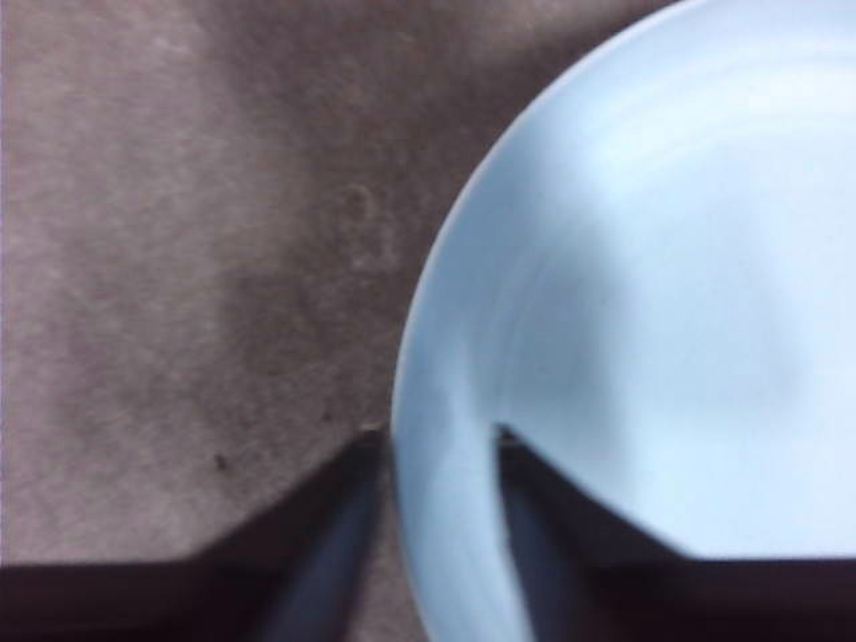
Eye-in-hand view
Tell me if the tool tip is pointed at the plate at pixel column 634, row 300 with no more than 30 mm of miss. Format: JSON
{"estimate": false}
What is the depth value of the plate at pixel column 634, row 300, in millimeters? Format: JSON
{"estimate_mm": 157}
